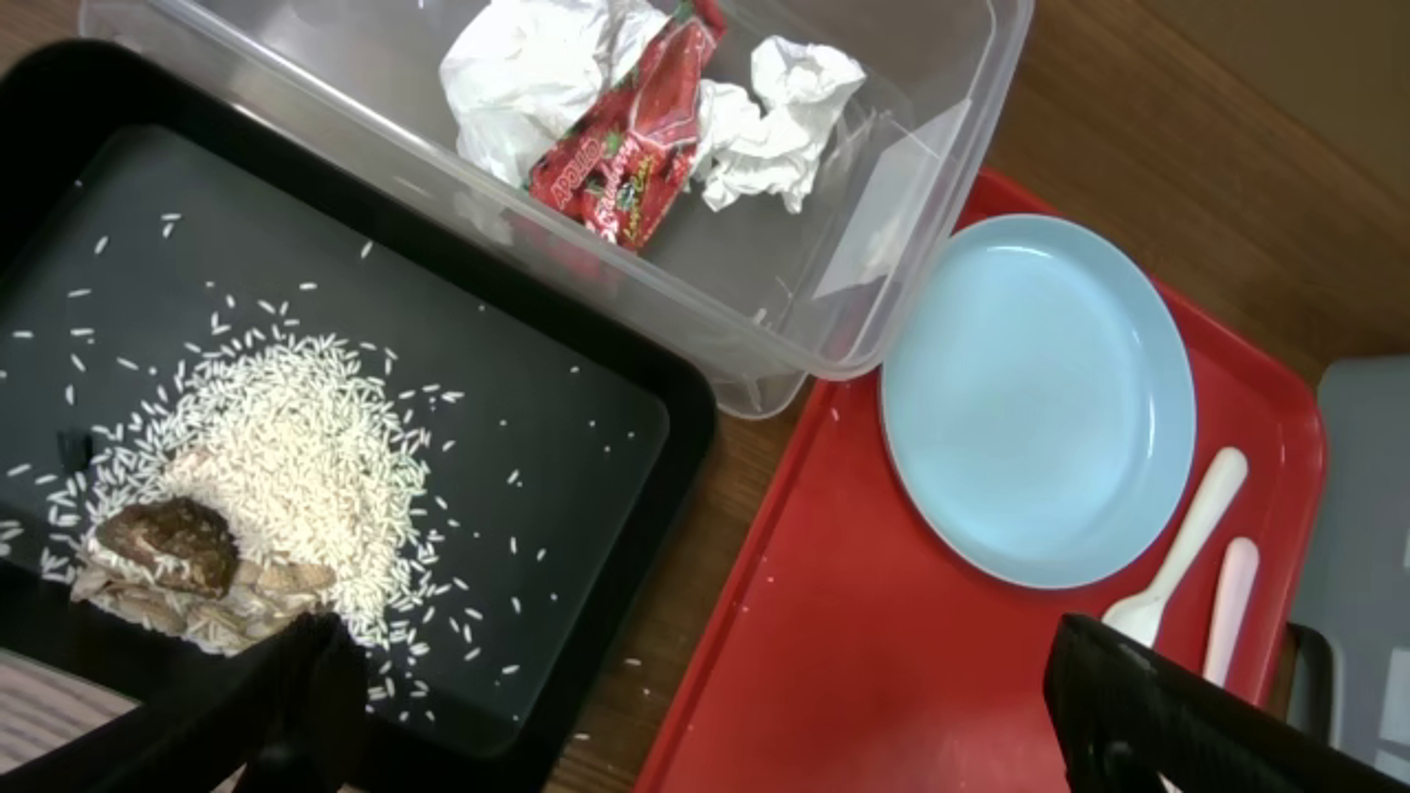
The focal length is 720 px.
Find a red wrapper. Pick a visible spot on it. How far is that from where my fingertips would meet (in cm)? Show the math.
Where the fingertips would meet: at (699, 651), depth ≈ 9.5 cm
Red wrapper: at (609, 177), depth ≈ 29.8 cm
Forward = object depth - fingertip depth = 29.8 - 9.5 = 20.3 cm
Right of the fingertips ≈ -4.0 cm
Down from the fingertips ≈ -12.6 cm
Total distance = sqrt(forward^2 + right^2 + down^2) = sqrt(20.3^2 + (-4.0)^2 + (-12.6)^2) = 24.2 cm
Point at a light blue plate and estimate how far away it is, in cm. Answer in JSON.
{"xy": [1036, 373], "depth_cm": 37.0}
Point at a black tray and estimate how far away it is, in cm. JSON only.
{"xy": [584, 410], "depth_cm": 30.9}
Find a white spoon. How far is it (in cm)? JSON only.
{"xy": [1133, 615], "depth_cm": 36.1}
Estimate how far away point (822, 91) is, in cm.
30.6
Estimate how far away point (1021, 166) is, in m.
0.387
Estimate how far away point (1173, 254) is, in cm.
41.0
